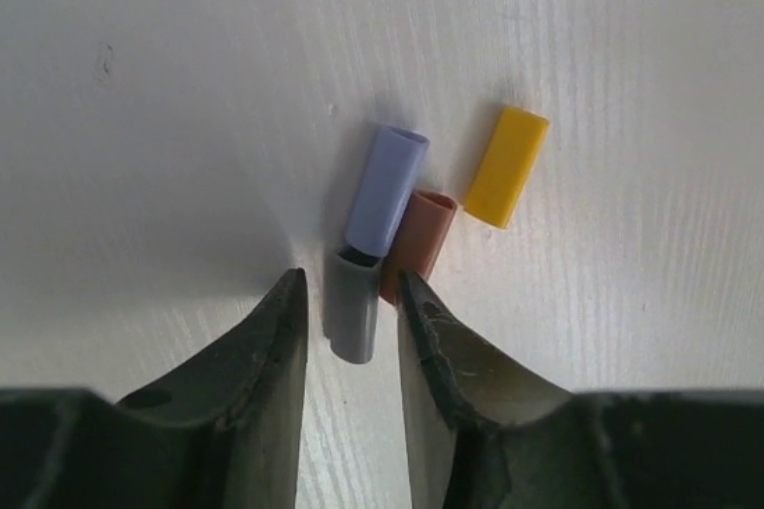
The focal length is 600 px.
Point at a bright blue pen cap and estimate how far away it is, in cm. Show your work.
Pixel: (398, 145)
Edge pixels: (362, 251), (405, 129)
Apparent span = sqrt((405 - 362)**2 + (251 - 129)**2) = 129 px
True span ~ 3.1 cm
Depth = focal length * true span / apparent span = 600 * 3.1 / 129 = 14.4 cm
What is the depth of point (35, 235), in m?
0.12
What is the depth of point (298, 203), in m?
0.14
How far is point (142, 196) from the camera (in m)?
0.12
